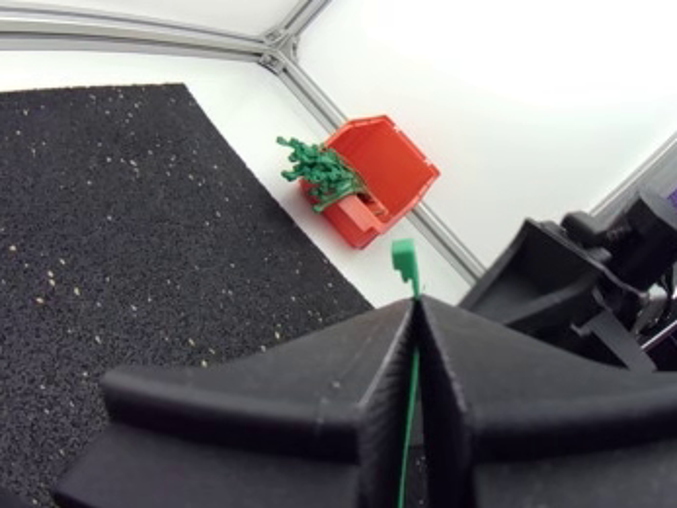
I'd like the distance from the camera to the spot at pixel (311,118).
Answer: 0.850 m or so.
From where the camera stands, is the spot at pixel (650,186) or the spot at pixel (295,57) closer?
Answer: The spot at pixel (650,186) is closer to the camera.
Please report the distance between the lens and the spot at pixel (118,364).
Answer: Roughly 0.272 m.
What's the camera depth reading for the spot at pixel (217,102)?
Answer: The spot at pixel (217,102) sits about 0.617 m away.
